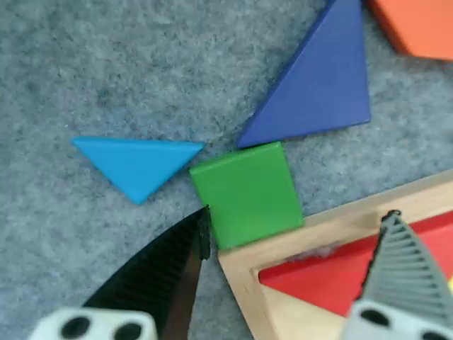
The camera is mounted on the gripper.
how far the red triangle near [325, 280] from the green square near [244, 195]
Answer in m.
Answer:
0.050 metres.
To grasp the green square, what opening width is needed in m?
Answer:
0.033 metres.
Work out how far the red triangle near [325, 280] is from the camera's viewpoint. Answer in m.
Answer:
0.131 metres.
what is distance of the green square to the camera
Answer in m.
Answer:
0.122 metres.
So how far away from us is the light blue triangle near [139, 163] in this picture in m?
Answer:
0.117 metres.
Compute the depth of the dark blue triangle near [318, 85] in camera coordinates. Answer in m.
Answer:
0.110 metres.
